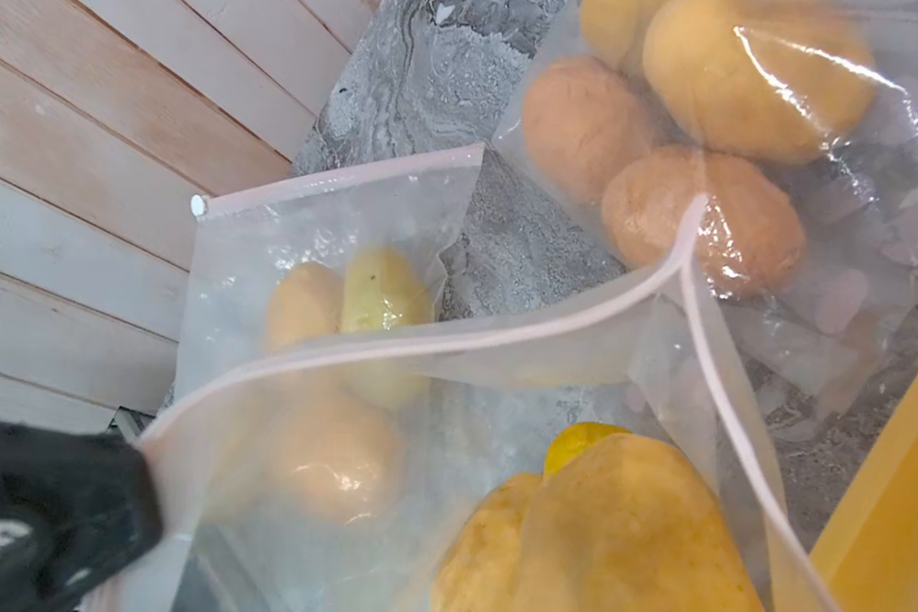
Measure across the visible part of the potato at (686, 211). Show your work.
Actual size ≈ 8.7 cm
Endpoints: (609, 187), (805, 249)
Apparent size = √((805 - 609)² + (249 - 187)²) = 206 px
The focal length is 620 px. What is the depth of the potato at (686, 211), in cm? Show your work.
Depth = focal length × actual size / apparent size = 620 × 8.7 / 206 = 26.2 cm
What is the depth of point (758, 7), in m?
0.237
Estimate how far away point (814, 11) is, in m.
0.235
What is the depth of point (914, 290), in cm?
24.7
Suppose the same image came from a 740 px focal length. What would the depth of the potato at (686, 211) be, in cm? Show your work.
Depth = focal length × actual size / apparent size = 740 × 8.7 / 206 = 31.3 cm
